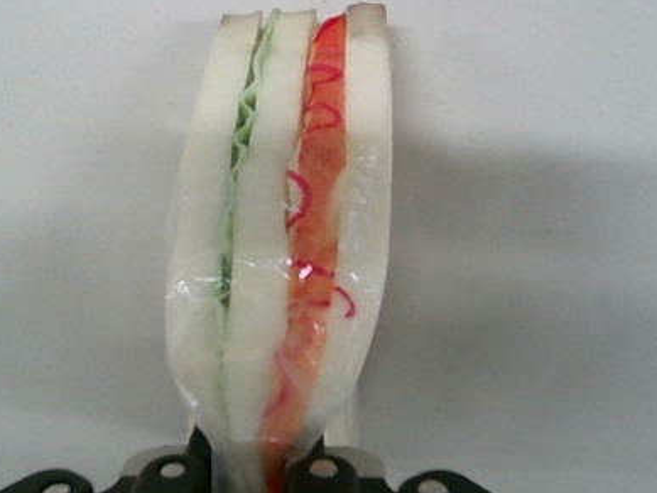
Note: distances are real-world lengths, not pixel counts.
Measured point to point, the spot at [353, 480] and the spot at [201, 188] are 6.7 cm apart.
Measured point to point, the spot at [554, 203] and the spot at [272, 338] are 12.5 cm apart.
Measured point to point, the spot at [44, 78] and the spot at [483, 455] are 20.0 cm apart.
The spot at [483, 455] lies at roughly 24.4 cm from the camera.
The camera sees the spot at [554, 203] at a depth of 21.4 cm.
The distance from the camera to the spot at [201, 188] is 14.2 cm.
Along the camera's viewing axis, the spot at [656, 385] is 23.4 cm out.
